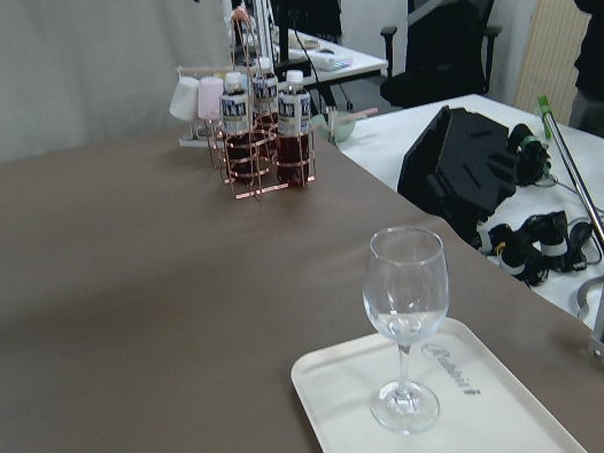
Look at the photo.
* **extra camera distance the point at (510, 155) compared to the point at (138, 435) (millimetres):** 476
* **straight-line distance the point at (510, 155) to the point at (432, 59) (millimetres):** 2351
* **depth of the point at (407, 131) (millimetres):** 1550
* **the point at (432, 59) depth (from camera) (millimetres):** 3182
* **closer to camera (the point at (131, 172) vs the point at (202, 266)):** point at (202, 266)
